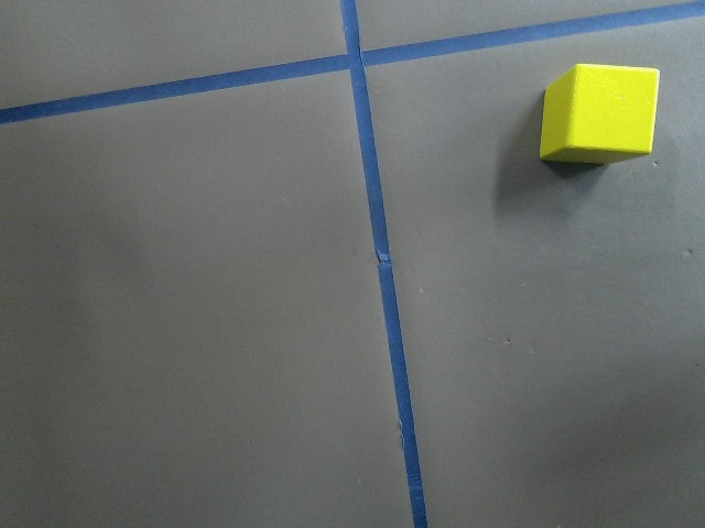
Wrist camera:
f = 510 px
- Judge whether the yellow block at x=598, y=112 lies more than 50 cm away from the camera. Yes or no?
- no
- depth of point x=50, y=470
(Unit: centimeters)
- 36.4 cm from the camera.
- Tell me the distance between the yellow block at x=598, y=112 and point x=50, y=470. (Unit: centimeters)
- roughly 43.1 cm
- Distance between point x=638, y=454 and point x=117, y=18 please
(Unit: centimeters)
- 46.3 cm
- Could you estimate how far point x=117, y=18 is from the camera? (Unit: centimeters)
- Roughly 33.8 cm.
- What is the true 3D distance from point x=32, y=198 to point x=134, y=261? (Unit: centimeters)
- Straight line: 8.2 cm.
